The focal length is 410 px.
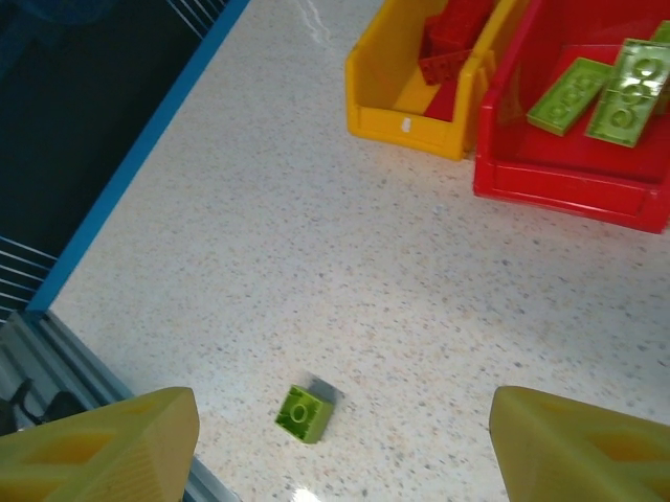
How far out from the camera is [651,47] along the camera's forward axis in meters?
0.264

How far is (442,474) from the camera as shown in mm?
266

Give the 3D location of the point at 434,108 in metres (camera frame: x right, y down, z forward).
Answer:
(0.084, -0.126, 0.350)

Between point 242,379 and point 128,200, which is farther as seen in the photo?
point 128,200

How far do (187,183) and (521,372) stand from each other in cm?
43.9

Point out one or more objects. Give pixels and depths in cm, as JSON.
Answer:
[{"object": "worktop", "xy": [315, 263], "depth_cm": 38.2}]

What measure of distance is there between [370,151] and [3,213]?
0.511 metres

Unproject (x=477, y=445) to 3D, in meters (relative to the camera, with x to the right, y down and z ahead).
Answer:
(0.092, 0.123, 0.263)

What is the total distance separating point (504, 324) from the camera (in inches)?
11.25

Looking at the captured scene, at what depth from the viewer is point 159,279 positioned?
18.64 inches

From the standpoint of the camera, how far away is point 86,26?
0.562 metres

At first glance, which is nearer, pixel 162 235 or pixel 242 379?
pixel 242 379

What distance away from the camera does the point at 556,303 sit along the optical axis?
0.905 ft

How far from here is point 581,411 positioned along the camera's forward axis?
0.245ft

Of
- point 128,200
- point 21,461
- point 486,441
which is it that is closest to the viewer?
point 21,461

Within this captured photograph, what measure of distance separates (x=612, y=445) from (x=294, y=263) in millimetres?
335

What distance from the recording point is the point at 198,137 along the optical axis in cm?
55.8

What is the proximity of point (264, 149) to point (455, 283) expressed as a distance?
0.286 m
